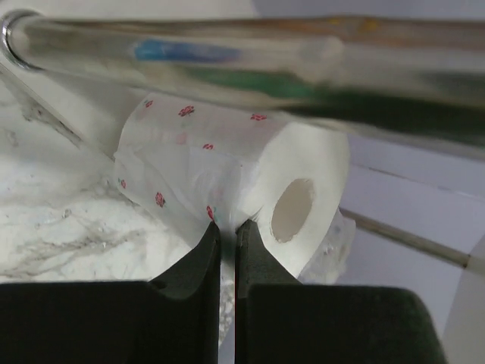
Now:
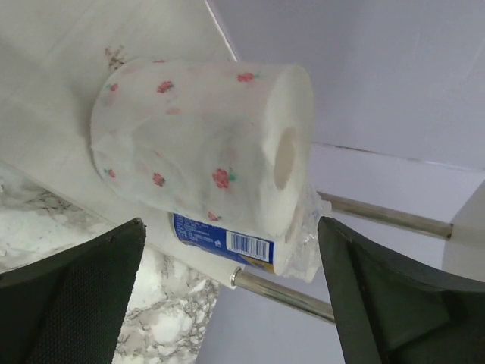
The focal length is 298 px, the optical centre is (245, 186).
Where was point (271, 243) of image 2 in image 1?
hidden
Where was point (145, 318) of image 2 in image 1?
hidden
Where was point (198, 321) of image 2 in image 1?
[225, 311]
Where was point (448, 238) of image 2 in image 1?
[464, 267]
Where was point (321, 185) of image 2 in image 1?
[352, 203]
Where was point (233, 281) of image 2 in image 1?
hidden
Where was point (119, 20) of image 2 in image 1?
hidden
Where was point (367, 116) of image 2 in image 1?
[399, 145]
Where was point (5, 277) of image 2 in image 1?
on the gripper
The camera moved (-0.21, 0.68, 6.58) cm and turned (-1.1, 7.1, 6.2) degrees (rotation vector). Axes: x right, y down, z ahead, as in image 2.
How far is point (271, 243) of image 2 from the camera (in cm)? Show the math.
Match in image 1: hidden, so can't triangulate
Depth ≈ 23.7 cm
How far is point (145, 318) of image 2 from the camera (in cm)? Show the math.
Match in image 1: hidden, so can't triangulate
Depth ≈ 38.5 cm
